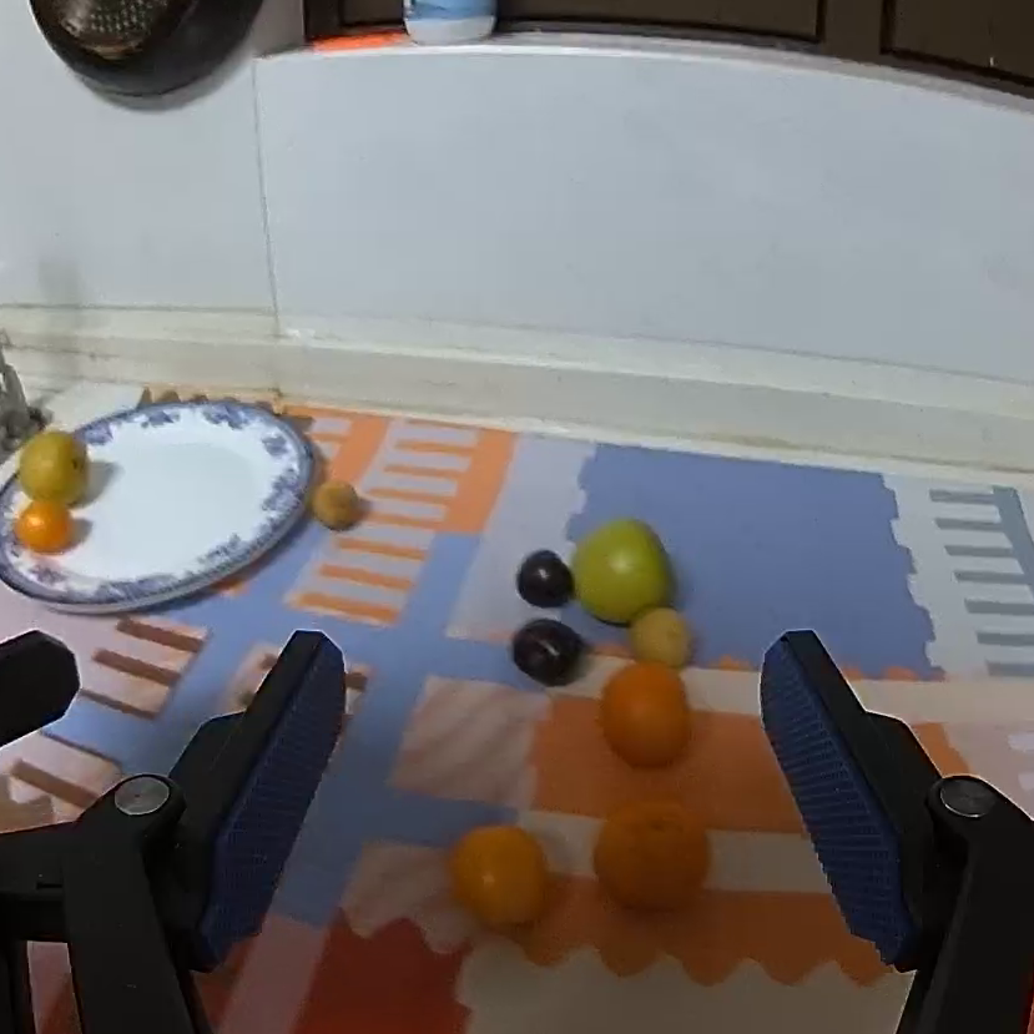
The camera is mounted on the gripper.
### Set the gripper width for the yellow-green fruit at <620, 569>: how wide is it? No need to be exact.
I'd put it at 5 cm.

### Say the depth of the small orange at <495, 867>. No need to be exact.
It's about 22 cm away.

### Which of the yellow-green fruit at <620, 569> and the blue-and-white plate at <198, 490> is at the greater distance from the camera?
The blue-and-white plate is deeper.

